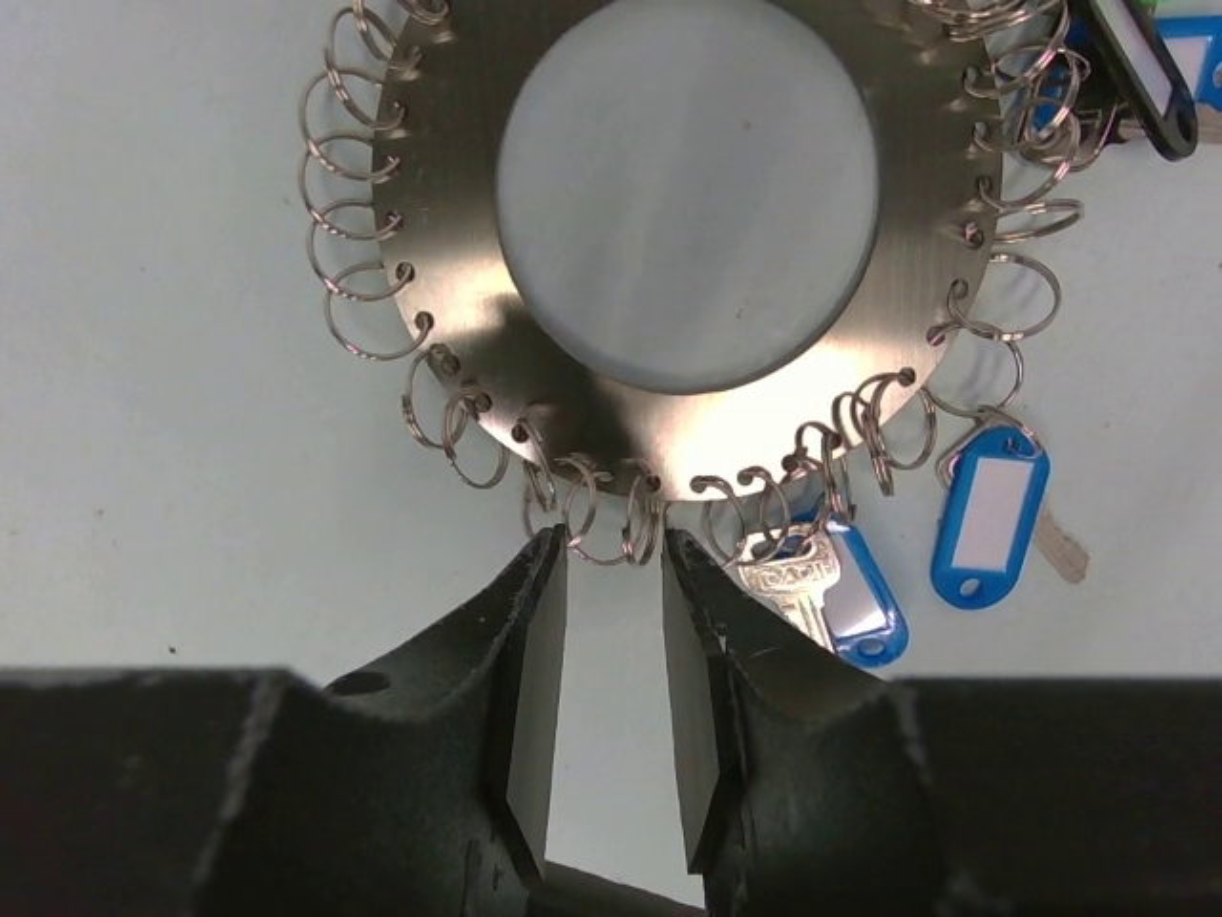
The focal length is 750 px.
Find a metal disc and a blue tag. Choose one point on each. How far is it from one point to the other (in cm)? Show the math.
Metal disc: pixel (478, 58), depth ≈ 16.1 cm
Blue tag: pixel (999, 486), depth ≈ 18.7 cm
Offset across the image ≈ 15.7 cm
Depth offset = 18.7 - 16.1 = 2.6 cm
Distance = √(offset across the image² + depth offset²) = √(15.7² + 2.6²) = 15.9 cm
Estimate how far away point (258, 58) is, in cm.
16.5
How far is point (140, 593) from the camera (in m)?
0.20
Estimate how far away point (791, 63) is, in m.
0.17
